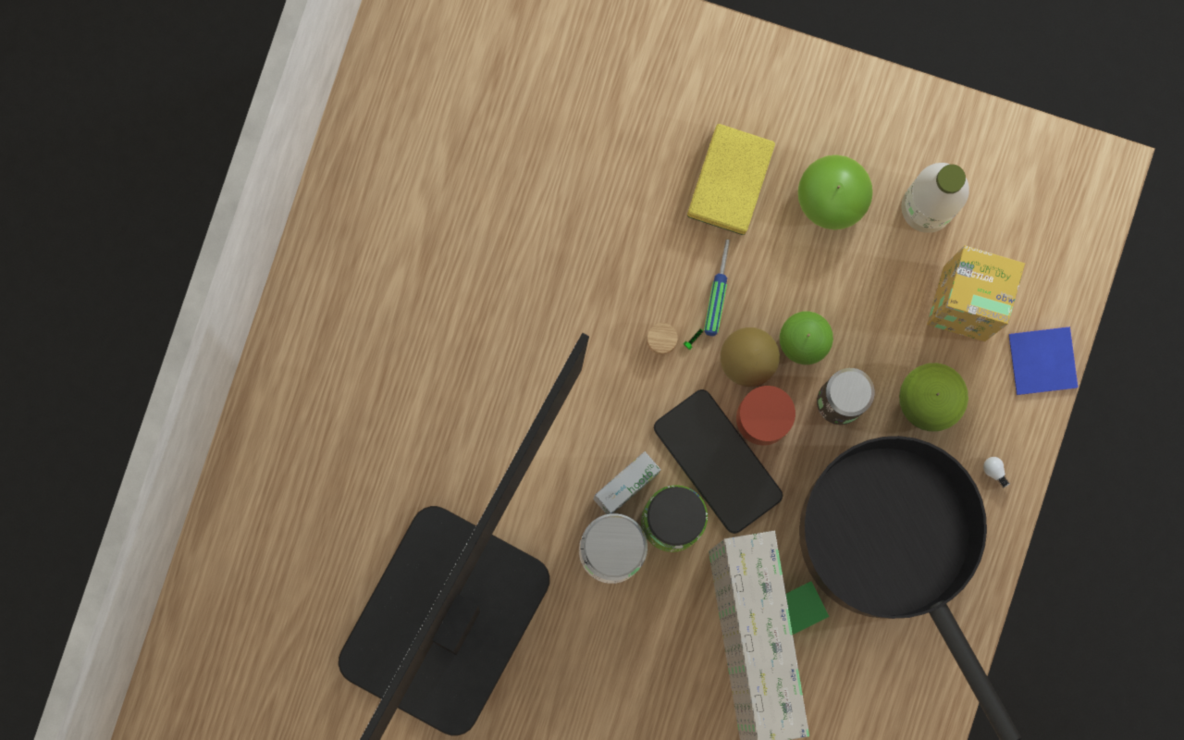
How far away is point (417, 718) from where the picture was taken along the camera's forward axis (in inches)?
165.40

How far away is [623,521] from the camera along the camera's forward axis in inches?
162.25

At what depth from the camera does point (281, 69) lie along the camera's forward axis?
3738 millimetres

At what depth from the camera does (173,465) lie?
12.857 ft

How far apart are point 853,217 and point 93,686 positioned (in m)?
1.005

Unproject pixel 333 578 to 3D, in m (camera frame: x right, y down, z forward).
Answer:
(-0.289, 0.233, 4.222)

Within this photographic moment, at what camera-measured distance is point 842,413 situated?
412.0 cm

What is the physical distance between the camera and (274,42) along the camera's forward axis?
12.270 feet

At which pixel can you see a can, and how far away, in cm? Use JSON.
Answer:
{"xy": [845, 396], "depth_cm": 411.9}

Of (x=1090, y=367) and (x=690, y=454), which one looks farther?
(x=1090, y=367)

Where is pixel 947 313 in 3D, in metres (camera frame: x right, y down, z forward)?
(0.388, -0.062, 4.119)

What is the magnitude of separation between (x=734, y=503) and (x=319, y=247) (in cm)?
54.9

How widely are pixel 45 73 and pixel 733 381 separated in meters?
1.337

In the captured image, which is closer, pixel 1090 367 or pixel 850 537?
pixel 850 537

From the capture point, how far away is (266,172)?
3.888 m

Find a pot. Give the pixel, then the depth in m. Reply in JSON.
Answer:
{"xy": [901, 543], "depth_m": 4.236}

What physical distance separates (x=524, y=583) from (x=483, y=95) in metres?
0.554

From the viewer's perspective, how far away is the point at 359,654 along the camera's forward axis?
13.795 ft
